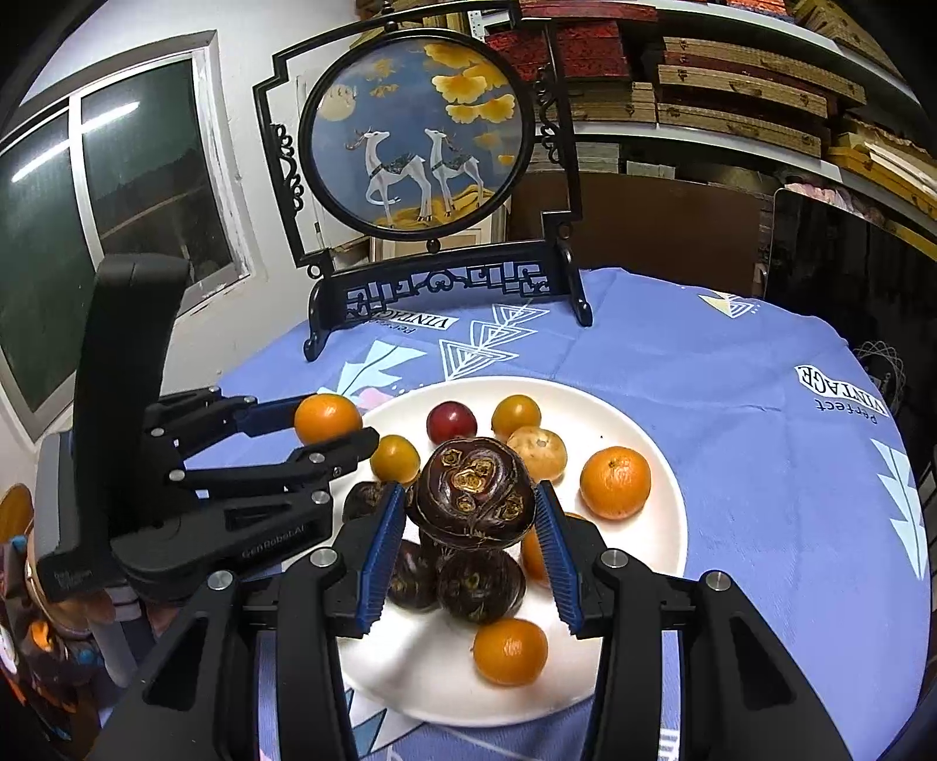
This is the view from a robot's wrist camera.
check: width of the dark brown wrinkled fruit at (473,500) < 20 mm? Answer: No.
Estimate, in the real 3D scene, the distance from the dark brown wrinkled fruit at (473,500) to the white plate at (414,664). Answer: Around 126 mm.
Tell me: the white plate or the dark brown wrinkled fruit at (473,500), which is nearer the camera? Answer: The dark brown wrinkled fruit.
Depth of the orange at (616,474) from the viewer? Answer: Around 197 mm.
